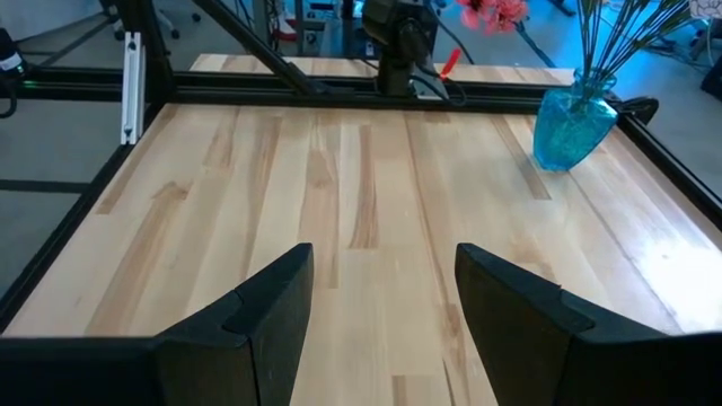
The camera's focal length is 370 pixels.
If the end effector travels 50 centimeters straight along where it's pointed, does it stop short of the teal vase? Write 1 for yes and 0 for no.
0
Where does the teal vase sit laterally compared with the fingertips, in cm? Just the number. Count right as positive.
+24.9
